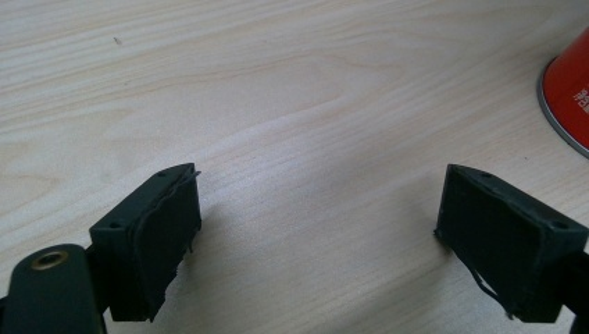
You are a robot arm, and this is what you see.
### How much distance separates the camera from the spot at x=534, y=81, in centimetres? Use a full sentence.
In this image, the depth of the spot at x=534, y=81 is roughly 13.8 centimetres.

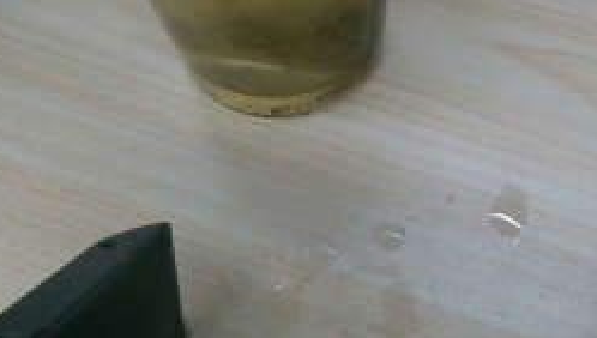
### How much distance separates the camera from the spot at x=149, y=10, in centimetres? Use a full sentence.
In this image, the depth of the spot at x=149, y=10 is roughly 15.1 centimetres.

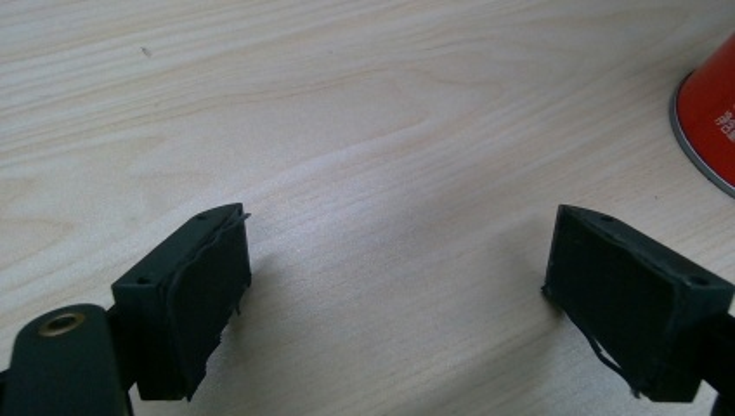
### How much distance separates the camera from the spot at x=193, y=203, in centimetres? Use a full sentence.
In this image, the depth of the spot at x=193, y=203 is roughly 11.5 centimetres.

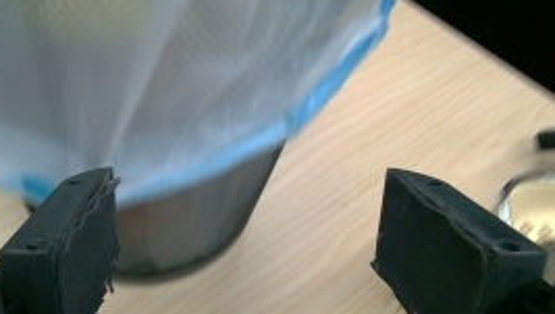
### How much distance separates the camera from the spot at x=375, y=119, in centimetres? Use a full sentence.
In this image, the depth of the spot at x=375, y=119 is roughly 50.4 centimetres.

